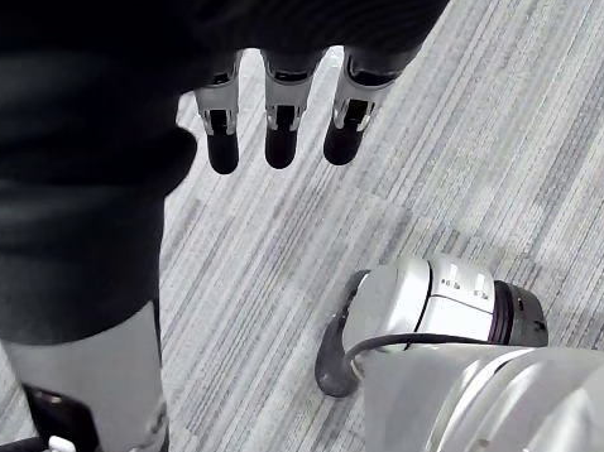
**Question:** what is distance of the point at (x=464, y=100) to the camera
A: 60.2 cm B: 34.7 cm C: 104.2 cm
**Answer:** A: 60.2 cm

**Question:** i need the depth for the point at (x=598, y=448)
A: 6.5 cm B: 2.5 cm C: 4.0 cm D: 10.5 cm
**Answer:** D: 10.5 cm

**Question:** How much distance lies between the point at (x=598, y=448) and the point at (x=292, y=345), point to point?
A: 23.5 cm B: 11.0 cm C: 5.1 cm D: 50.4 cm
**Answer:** D: 50.4 cm

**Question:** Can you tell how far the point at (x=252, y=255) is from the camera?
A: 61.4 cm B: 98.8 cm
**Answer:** A: 61.4 cm

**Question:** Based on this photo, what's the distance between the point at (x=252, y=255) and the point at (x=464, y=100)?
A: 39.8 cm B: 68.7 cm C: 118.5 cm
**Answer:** A: 39.8 cm

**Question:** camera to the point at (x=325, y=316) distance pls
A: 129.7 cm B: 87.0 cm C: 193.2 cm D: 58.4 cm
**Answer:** D: 58.4 cm

